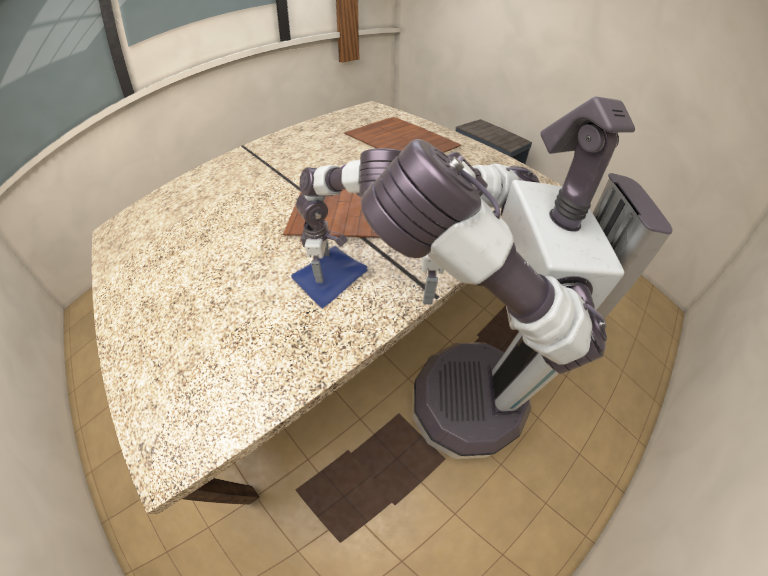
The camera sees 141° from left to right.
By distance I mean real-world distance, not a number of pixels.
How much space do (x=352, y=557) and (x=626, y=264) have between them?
1435 millimetres

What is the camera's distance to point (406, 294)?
937 millimetres

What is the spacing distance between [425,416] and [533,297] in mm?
1000

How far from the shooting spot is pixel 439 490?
118.0cm

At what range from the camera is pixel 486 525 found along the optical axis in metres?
1.059

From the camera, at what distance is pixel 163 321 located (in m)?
0.860

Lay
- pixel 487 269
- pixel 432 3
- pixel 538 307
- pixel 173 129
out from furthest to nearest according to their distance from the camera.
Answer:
pixel 432 3
pixel 173 129
pixel 538 307
pixel 487 269

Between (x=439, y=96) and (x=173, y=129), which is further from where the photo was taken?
(x=439, y=96)

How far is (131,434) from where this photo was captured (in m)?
0.617

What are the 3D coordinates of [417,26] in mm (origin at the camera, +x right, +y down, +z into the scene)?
(322, -2512, 2249)

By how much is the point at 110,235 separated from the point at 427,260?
1611 millimetres

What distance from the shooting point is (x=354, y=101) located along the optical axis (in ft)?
9.142

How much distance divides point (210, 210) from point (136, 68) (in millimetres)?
1472

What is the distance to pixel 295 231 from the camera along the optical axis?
3.586 ft

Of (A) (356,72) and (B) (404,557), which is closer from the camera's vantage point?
(B) (404,557)

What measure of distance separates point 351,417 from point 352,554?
66.6 centimetres

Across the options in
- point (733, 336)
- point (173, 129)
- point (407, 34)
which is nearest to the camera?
point (733, 336)

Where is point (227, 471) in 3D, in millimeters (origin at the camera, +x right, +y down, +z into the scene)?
(-754, 884, 1193)

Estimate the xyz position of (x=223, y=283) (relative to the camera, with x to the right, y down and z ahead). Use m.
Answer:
(-0.543, -0.015, 0.962)

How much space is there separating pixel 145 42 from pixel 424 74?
249.8cm

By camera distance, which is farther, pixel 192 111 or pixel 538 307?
pixel 192 111

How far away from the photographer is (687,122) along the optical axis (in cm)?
112.0

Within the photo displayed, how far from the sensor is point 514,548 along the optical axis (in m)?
0.971
